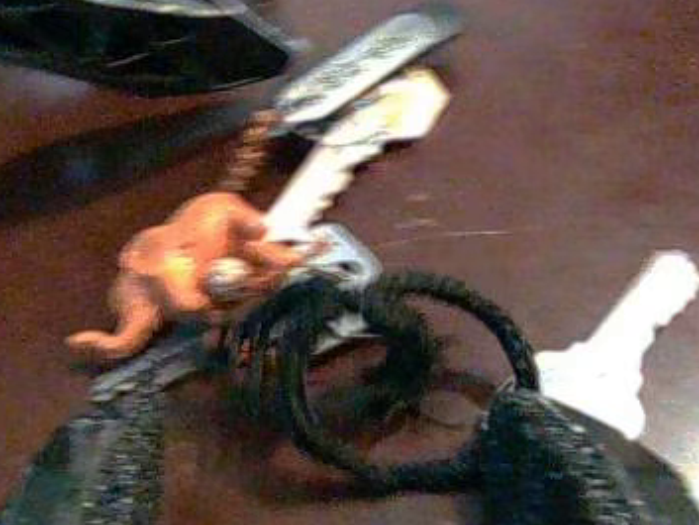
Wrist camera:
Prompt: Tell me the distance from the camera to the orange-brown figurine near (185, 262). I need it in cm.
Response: 13.5

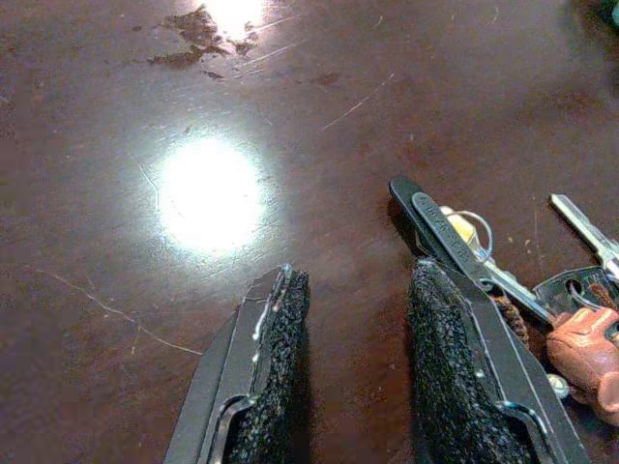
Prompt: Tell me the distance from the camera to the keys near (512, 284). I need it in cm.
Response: 11.5

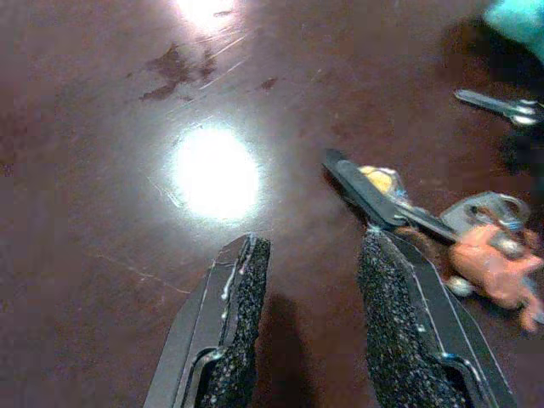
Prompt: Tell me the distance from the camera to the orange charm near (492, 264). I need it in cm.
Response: 11.8

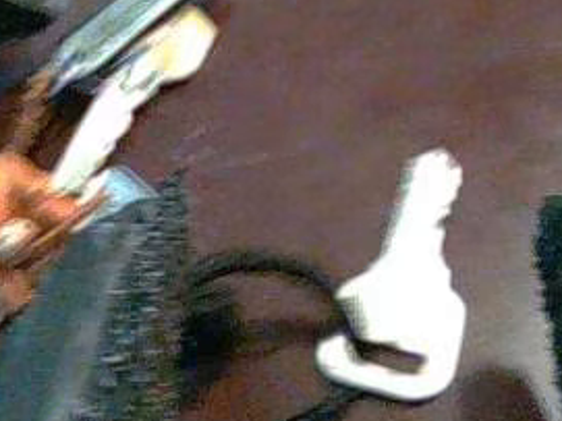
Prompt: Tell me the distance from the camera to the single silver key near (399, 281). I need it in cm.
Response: 14.4

